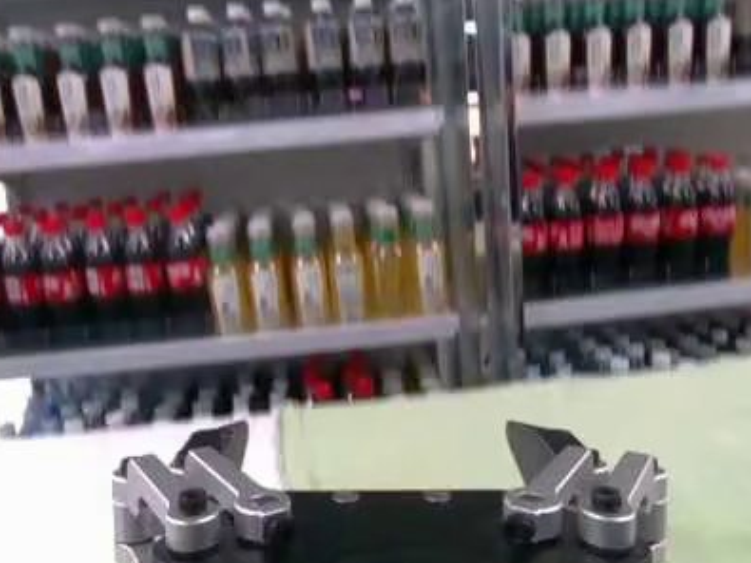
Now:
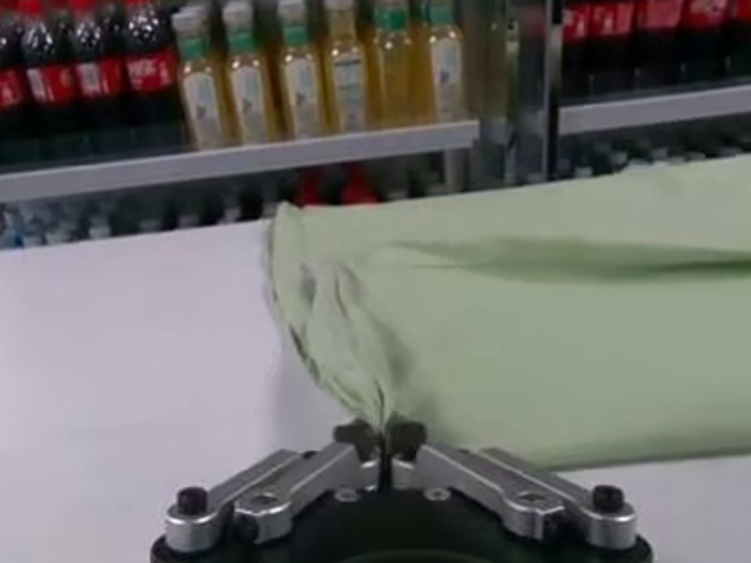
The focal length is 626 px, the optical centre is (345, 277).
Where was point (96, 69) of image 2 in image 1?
[141, 270]
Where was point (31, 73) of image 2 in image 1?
[89, 272]
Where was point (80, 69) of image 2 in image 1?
[129, 270]
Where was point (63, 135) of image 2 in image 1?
[109, 322]
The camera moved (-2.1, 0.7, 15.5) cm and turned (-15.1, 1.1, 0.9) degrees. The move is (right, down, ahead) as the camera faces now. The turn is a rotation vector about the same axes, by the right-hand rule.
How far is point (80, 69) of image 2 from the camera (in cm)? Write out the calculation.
In image 1: (129, 270)
Lens distortion: small
With the camera's turn undone = (129, 270) rotated by (15.1, -1.1, -0.9) degrees = (105, 104)
Parallax in y = 104 - 69 = 35 px
Pixels from centre = 104 - 277 = -173 px
Depth = (focal length · move down - pixels from centre · move ahead) / parallax = (626 · 0.7 - (-173) · 15.5) / 35 = (438.2 - (-2681.5)) / 35 = 3119.7 / 35 = 89.1 cm
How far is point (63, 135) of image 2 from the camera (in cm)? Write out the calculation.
In image 1: (109, 322)
Lens distortion: small
With the camera's turn undone = (109, 322) rotated by (15.1, -1.1, -0.9) degrees = (91, 159)
Parallax in x = 91 - 63 = 28 px
Pixels from centre = 91 - 345 = -254 px
Depth = (focal length · move right - pixels from centre · move ahead) / parallax = (626 · (-2.1) - (-254) · 15.5) / 28 = (-1314.6 - (-3937)) / 28 = 2622.4 / 28 = 93.7 cm
